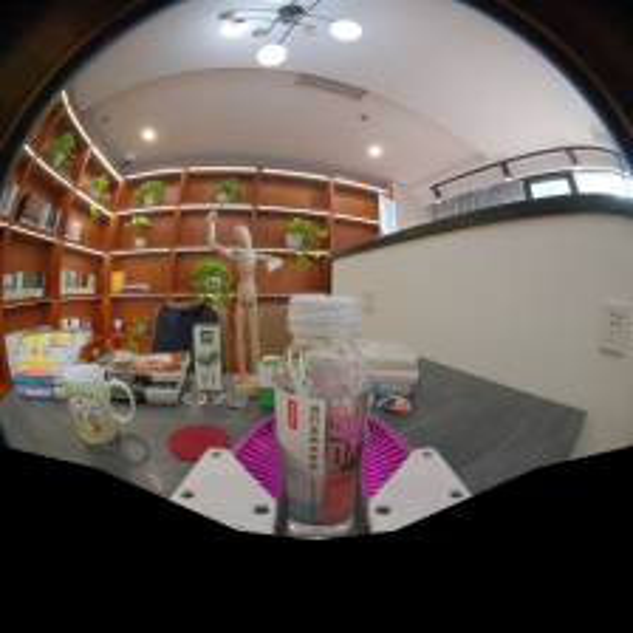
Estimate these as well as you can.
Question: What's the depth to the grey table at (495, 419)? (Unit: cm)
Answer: 30.2

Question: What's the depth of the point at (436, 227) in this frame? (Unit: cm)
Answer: 64.7

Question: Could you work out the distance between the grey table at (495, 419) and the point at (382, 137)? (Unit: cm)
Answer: 234.8

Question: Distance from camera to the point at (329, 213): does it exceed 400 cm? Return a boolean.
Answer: False

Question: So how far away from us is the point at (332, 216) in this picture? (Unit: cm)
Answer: 243.9

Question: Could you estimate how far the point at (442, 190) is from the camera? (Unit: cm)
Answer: 236.9

